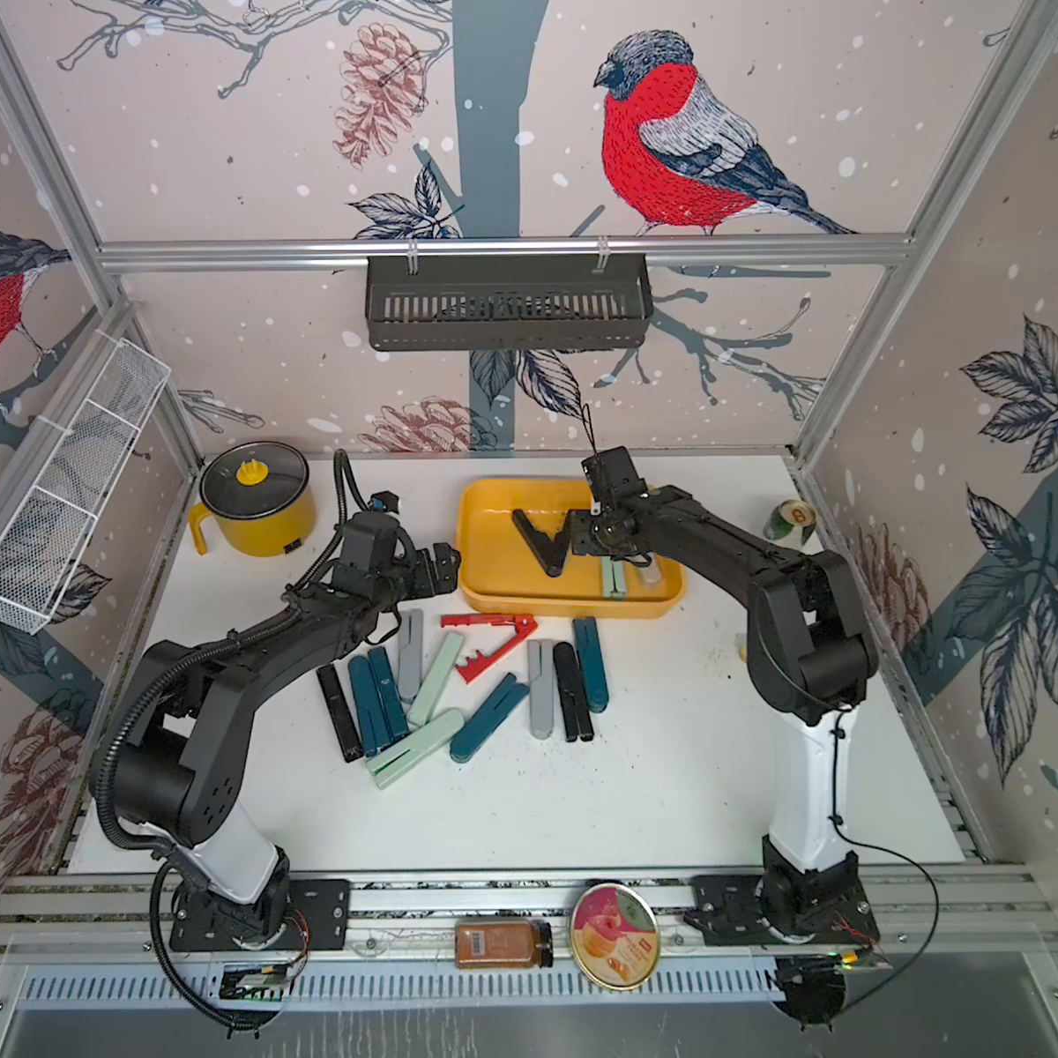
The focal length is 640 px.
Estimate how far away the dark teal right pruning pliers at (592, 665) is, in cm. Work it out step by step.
Endpoints: (583, 618), (600, 712)
Real size ≈ 14.1 cm
Size in the image = √((600 - 583)² + (712 - 618)²) = 96 px
Distance from the camera = focal length × real size / size in the image = 640 × 14.1 / 96 = 94.0 cm
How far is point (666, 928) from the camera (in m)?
0.737
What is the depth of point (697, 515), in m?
0.705
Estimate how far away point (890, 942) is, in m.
0.732
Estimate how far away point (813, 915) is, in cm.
68.1
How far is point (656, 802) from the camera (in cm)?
83.5
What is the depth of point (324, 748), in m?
0.879
